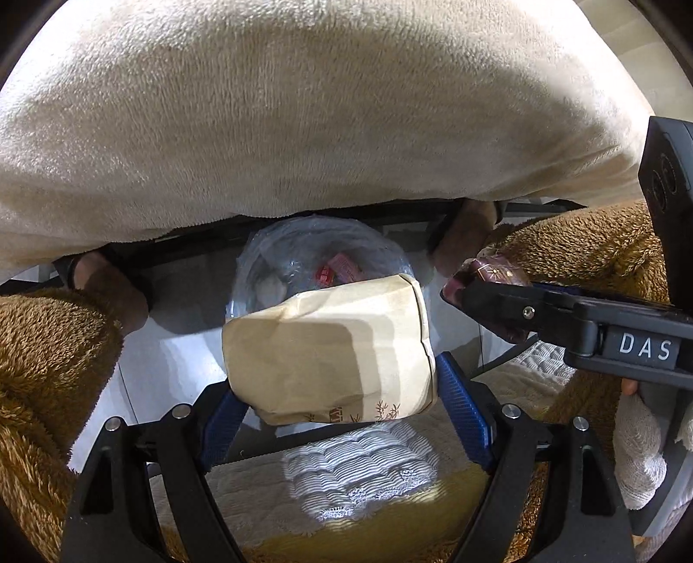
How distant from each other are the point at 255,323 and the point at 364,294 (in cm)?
4.5

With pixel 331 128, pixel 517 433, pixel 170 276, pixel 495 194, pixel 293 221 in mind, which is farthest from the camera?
pixel 170 276

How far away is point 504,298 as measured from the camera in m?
0.101

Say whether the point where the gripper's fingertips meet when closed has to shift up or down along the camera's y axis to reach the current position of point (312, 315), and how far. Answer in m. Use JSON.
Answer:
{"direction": "up", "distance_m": 0.024}

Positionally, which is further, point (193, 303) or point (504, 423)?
point (193, 303)

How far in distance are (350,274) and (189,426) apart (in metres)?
0.399

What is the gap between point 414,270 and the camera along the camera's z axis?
1.725 ft

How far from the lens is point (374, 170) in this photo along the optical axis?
136mm

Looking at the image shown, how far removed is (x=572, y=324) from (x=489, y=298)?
50 mm

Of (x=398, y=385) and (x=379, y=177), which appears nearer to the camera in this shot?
(x=398, y=385)

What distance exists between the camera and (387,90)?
7.5 centimetres

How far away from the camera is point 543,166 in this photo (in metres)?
0.148

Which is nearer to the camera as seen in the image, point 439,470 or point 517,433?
point 517,433

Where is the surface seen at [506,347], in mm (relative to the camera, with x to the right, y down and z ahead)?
(408, 152, 592)

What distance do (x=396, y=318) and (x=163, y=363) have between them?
47.8 cm

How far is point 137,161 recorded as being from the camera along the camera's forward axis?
2.69 inches

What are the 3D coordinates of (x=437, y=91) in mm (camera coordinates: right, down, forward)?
(34, -75, 77)

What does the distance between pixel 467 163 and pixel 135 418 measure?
0.654m

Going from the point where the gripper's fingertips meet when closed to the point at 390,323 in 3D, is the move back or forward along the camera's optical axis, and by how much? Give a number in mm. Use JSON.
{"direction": "back", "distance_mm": 24}

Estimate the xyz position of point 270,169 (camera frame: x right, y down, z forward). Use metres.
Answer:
(-0.036, -0.055, 0.111)

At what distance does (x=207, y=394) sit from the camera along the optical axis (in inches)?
3.09

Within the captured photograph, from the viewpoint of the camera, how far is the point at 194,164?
0.087 m

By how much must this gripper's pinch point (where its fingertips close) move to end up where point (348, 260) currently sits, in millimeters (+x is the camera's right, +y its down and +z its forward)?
(1, -82, 309)

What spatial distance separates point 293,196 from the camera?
147 mm

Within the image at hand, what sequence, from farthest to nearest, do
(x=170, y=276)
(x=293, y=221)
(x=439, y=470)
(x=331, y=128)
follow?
(x=170, y=276)
(x=293, y=221)
(x=439, y=470)
(x=331, y=128)

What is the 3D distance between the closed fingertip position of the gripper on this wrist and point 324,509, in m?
0.210

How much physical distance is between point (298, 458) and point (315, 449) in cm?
3.1
